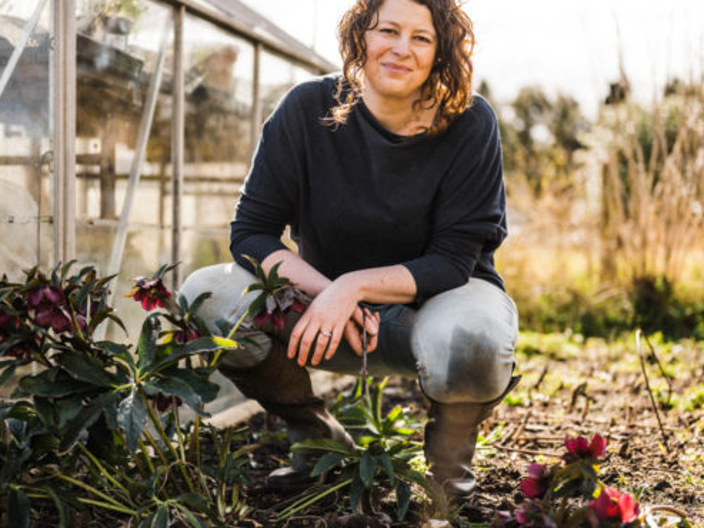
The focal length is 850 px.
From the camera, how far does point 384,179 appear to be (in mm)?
2142

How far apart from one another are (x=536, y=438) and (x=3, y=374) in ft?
5.59

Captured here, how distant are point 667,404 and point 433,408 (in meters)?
1.57

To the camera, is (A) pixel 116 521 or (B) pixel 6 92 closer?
(A) pixel 116 521

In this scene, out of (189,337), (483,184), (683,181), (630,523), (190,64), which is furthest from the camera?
(683,181)

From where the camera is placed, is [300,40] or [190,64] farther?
[300,40]

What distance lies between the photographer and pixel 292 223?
232 cm

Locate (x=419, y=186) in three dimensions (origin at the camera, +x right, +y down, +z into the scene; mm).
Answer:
(166, -193, 2114)

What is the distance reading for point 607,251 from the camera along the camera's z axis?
20.6 ft

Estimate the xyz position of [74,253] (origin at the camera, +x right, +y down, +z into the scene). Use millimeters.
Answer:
(-843, -33, 2565)

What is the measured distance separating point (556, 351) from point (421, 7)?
303 centimetres

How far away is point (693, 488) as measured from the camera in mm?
2206

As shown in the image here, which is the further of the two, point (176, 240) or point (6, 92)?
point (176, 240)

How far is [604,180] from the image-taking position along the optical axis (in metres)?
6.62

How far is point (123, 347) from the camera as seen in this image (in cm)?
166

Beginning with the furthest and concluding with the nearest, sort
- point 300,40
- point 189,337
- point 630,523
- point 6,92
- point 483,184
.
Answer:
point 300,40, point 6,92, point 483,184, point 189,337, point 630,523

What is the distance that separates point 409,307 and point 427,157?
379mm

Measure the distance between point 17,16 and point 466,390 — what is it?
168 cm

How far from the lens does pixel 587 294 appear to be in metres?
6.11

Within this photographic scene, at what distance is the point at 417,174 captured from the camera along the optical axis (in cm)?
213

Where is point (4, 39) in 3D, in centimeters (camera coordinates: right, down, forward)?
(-102, -66, 246)

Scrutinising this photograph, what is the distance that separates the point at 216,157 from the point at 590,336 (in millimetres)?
2993

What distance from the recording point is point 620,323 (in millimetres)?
5686
